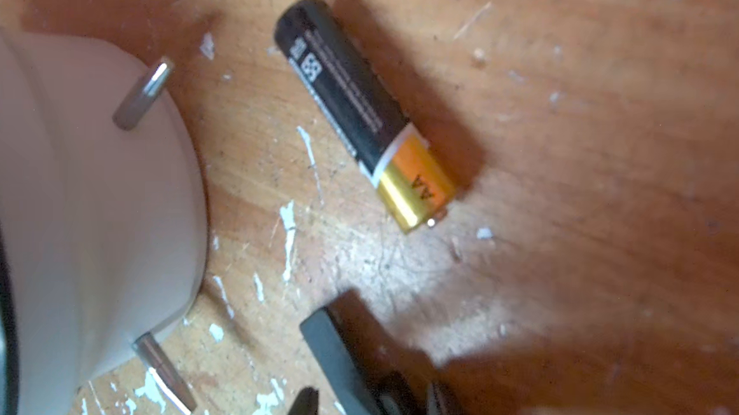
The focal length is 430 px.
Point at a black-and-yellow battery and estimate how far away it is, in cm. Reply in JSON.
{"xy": [383, 139], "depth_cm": 8.0}
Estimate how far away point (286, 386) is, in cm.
12.6
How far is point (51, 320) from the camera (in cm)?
9.3
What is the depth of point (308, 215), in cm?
11.0
